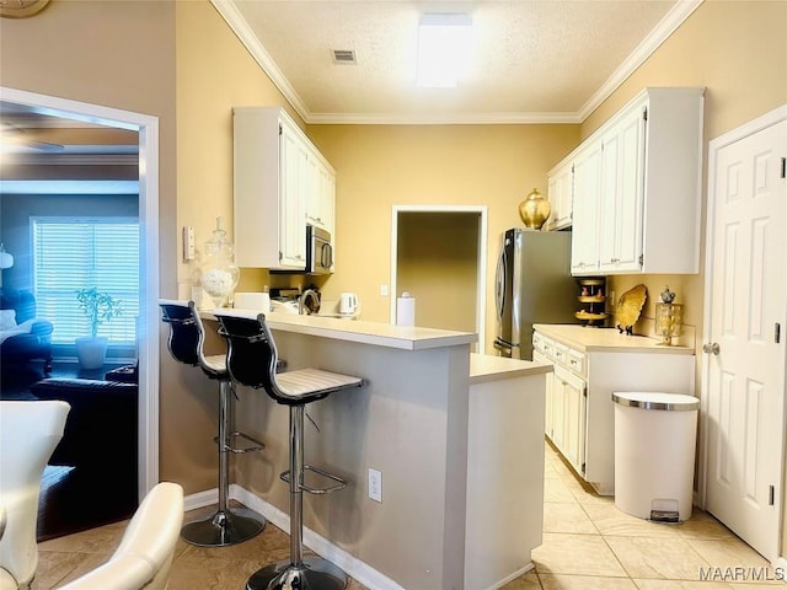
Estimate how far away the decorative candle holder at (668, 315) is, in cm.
295.7
